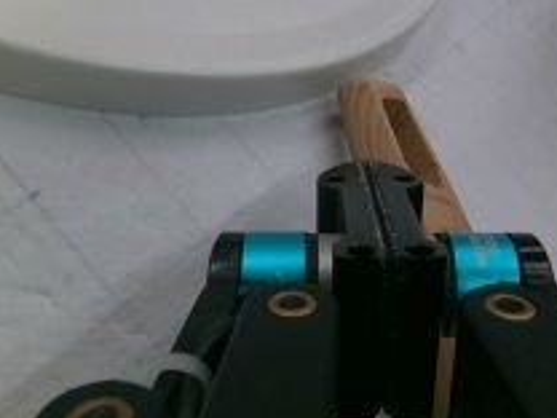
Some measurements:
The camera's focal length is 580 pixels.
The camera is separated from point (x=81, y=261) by 99 mm.
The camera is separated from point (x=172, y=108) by 115 mm.
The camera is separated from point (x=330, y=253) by 81 mm.
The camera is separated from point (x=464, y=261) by 80 mm.
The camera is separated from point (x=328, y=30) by 128 mm.
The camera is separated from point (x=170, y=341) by 99 mm.
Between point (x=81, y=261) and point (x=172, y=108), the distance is 35 mm.
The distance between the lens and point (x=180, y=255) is 106 mm.
